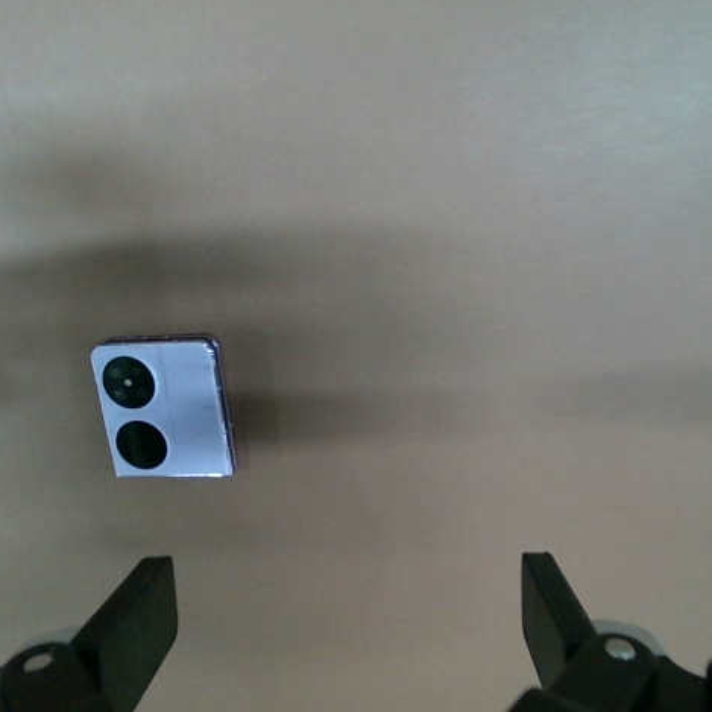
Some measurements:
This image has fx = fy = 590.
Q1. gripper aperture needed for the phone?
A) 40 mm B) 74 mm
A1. B) 74 mm

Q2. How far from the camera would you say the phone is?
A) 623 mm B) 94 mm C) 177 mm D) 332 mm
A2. D) 332 mm

